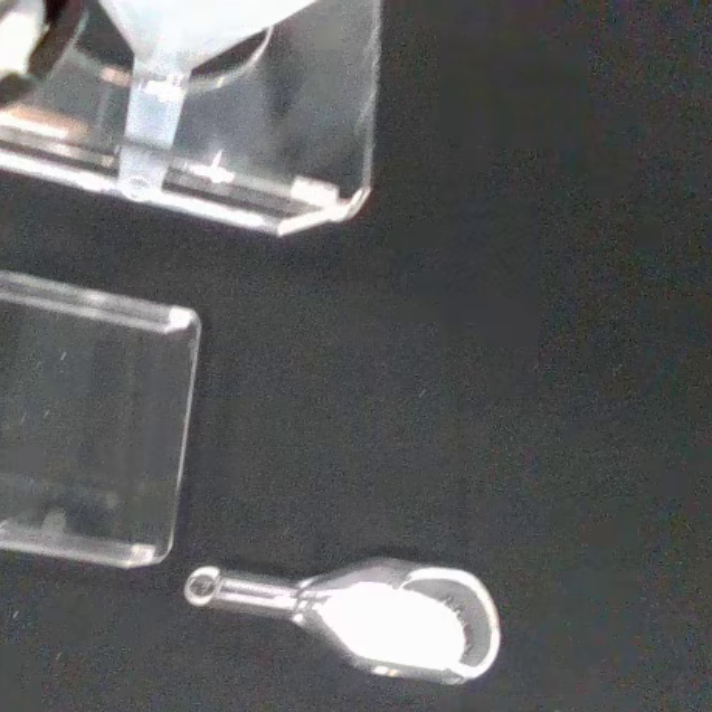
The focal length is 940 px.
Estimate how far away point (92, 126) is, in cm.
16.0
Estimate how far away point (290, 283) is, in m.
0.382
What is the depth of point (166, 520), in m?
0.325
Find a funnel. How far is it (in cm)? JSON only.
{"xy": [151, 64], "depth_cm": 15.6}
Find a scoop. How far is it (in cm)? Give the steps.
Location: (396, 616)
Edge pixels: (183, 591), (500, 631)
Apparent span = sqrt((500 - 183)^2 + (631 - 591)^2) = 320 px
Real span: about 11.0 cm
Distance from the camera = focal length * real span / apparent span = 940 * 11.0 / 320 = 32.3 cm
